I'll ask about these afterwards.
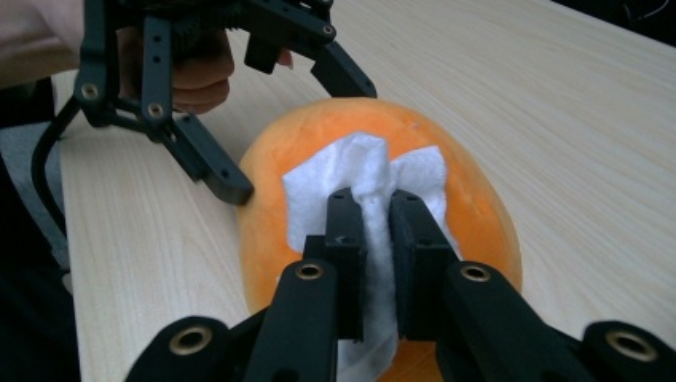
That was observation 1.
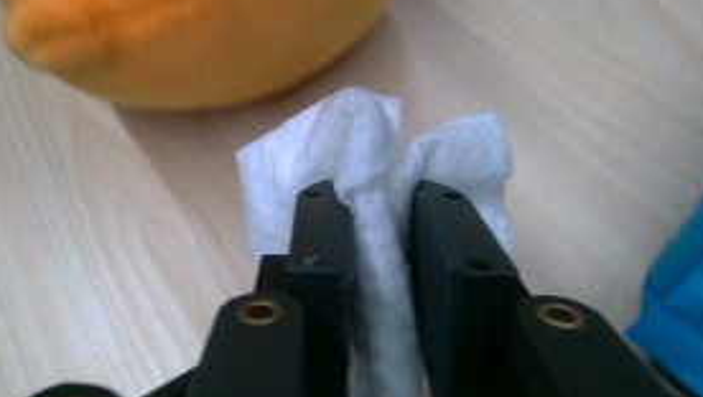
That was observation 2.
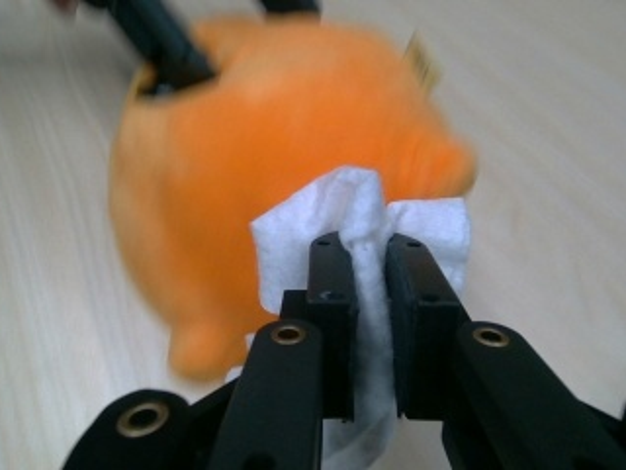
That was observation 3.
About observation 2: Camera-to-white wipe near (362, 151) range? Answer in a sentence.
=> From where the picture was taken, the white wipe near (362, 151) is about 9.1 cm away.
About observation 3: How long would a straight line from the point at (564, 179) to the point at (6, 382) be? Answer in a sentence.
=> Measured point to point, the point at (564, 179) and the point at (6, 382) are 28.3 cm apart.
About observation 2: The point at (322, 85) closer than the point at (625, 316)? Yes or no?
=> No.
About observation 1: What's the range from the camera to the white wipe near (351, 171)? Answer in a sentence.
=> Relative to the camera, the white wipe near (351, 171) sits at a depth of 10.3 cm.
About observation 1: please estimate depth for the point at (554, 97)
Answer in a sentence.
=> Seen from the camera, the point at (554, 97) lies at a depth of 32.5 cm.
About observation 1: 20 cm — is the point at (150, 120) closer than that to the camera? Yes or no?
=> Yes.
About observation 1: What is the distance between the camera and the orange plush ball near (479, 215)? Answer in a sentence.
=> Measured from the camera, the orange plush ball near (479, 215) is 11.7 cm away.
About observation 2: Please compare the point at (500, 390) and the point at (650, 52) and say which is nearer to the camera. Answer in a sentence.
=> Checking the point at (500, 390) against the point at (650, 52), the one with less depth is the point at (500, 390).
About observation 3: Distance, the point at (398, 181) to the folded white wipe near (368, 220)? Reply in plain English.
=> Straight-line distance, the point at (398, 181) to the folded white wipe near (368, 220): 2.4 cm.
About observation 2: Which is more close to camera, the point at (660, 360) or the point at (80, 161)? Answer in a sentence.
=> Of the point at (660, 360) and the point at (80, 161), the one in front from the camera's view is the point at (660, 360).
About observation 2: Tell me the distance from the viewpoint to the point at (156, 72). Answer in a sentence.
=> The camera sees the point at (156, 72) at a depth of 13.7 cm.
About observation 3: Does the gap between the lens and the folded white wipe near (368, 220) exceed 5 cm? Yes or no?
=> Yes.
